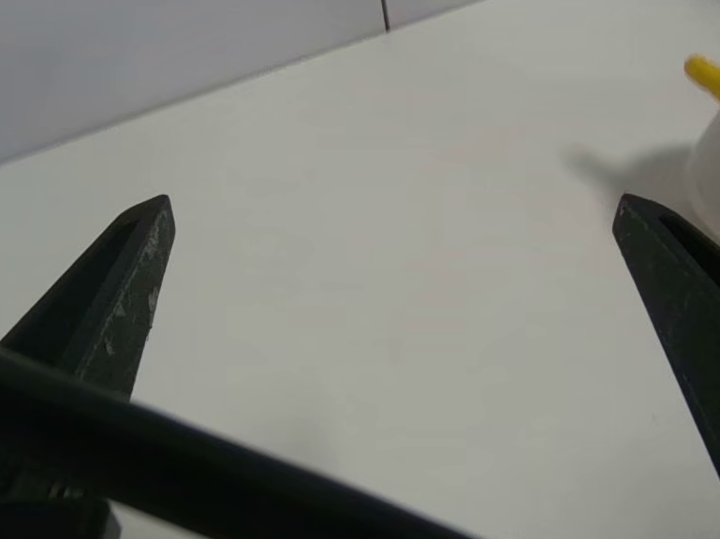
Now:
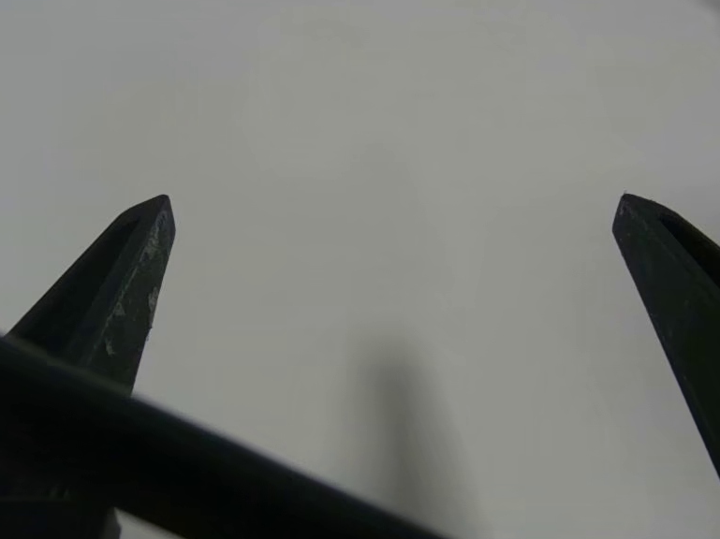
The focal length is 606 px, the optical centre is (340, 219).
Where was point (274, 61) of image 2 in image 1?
[226, 400]
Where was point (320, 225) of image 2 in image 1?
out of view
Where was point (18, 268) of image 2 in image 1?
out of view
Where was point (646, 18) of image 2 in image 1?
[529, 213]
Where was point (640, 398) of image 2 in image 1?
out of view
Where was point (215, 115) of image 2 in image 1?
hidden
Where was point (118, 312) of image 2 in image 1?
on the gripper
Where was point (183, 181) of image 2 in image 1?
out of view
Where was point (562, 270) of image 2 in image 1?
out of view
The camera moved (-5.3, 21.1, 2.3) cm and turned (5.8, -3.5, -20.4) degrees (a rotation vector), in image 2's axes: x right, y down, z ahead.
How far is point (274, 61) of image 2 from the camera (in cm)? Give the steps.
In image 1: (226, 400)
Lens distortion: small
With the camera's turn undone = (226, 400) rotated by (-5.8, 3.5, 20.4) degrees = (192, 419)
Disparity in y = 419 − 61 = 358 px
Pixels from centre = 419 − 219 = 200 px
Depth = (focal length × move down − pixels from centre × move ahead) / disparity = (606 × 21.1 − 200 × 2.3) / 358 = (12786.6 − 460) / 358 = 12326.6 / 358 = 34.4 cm
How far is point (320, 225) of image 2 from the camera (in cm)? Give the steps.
In image 1: out of view, so can't triangulate
Estimated depth ≈ 25.2 cm
